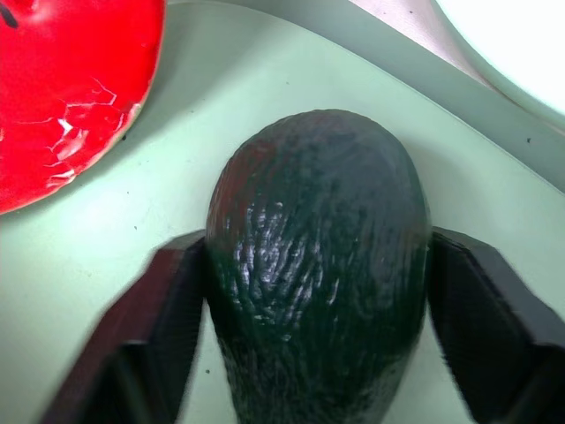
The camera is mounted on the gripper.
- What distance is point (88,212) from the camera at?
- 12.2 cm
- Looking at this photo, what's the depth of point (56,55)?
- 9.5 cm
- Check whether point (411,234) lies at a greater depth than point (515,147). (Y/N)
- N
